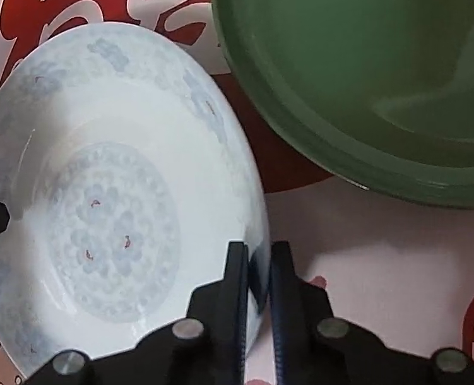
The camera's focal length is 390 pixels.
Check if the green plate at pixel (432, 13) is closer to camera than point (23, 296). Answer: Yes
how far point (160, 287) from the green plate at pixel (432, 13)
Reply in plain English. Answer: Roughly 15.4 cm in a straight line.
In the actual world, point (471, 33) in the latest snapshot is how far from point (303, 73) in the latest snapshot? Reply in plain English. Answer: Just about 6.6 cm.
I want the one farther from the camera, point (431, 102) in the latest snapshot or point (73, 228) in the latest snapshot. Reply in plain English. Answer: It's point (73, 228) in the latest snapshot.
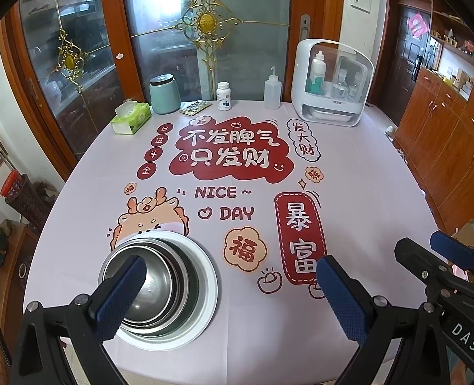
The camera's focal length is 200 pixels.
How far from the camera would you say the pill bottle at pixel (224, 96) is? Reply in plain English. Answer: Depth: 66.0 cm.
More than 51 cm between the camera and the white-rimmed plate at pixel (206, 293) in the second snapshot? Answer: No
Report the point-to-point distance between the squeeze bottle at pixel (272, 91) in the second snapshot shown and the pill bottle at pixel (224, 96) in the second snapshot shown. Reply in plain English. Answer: Approximately 17.3 cm.
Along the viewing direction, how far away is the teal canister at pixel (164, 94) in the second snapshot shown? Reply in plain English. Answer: Estimated at 64.5 cm.
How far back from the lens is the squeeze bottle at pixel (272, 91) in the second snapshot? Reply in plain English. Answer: It's roughly 66.2 cm from the lens.
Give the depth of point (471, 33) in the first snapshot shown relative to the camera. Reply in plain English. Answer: 11.2 cm from the camera.
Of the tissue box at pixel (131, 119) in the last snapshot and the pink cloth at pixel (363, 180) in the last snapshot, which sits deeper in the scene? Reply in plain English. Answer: That's the tissue box.
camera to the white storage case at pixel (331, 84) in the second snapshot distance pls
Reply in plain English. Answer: Roughly 56.8 cm.
